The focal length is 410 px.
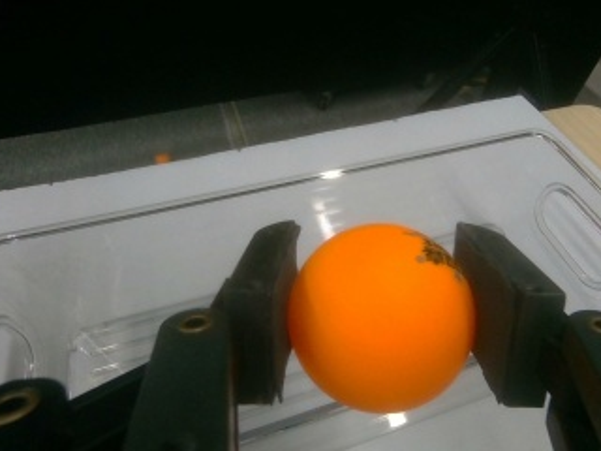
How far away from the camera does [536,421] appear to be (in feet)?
0.586

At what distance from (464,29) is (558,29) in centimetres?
25.9

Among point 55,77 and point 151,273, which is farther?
point 55,77

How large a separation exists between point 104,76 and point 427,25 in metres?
0.905

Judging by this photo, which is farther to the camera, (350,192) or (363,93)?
(363,93)

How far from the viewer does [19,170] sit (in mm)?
1220

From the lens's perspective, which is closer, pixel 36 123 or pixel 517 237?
pixel 517 237

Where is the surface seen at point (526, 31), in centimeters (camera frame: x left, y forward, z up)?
(-66.3, 113.4, 57.1)

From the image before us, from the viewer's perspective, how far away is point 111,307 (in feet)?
0.728

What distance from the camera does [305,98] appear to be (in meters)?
1.419

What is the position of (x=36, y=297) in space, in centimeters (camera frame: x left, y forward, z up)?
(11.1, 18.3, -3.1)

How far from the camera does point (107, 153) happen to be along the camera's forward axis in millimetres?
1258

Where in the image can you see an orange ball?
[382,316]

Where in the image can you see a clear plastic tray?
(588, 233)

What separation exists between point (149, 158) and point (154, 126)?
0.141m

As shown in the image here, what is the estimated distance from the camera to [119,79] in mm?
1121

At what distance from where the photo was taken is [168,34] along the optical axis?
1.042m

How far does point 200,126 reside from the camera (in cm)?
132.7

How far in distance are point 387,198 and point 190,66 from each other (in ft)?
3.369
